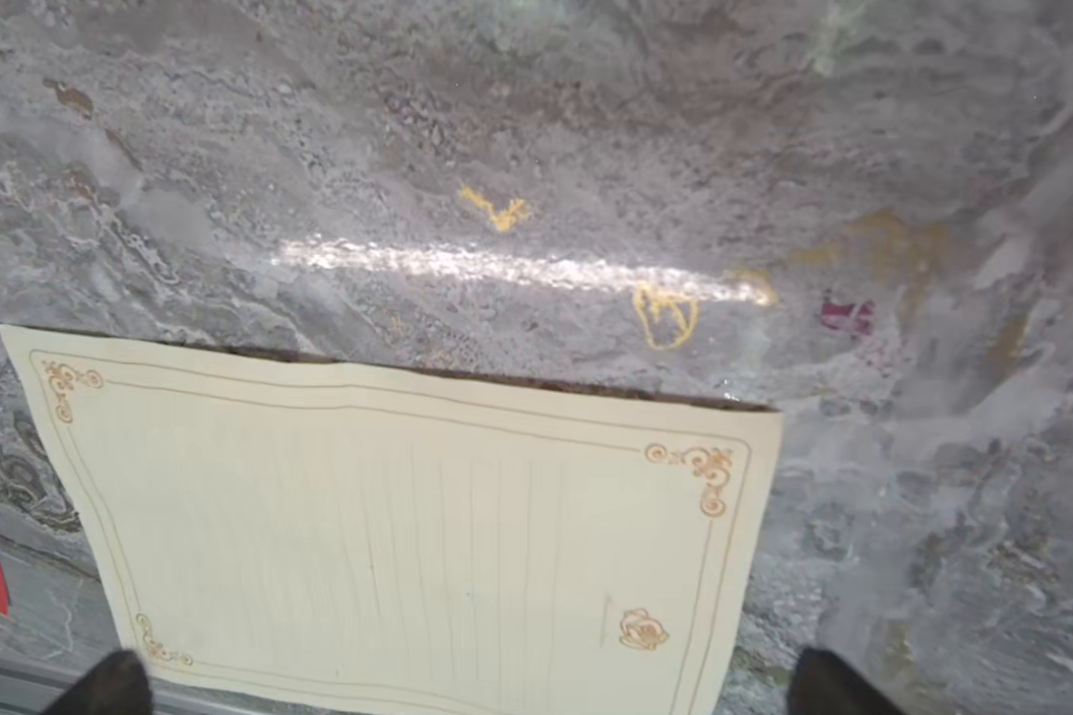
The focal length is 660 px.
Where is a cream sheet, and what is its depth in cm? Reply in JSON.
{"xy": [373, 540], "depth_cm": 20.0}
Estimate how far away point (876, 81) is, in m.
0.114
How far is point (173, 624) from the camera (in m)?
0.244
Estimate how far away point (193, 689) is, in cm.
26.7
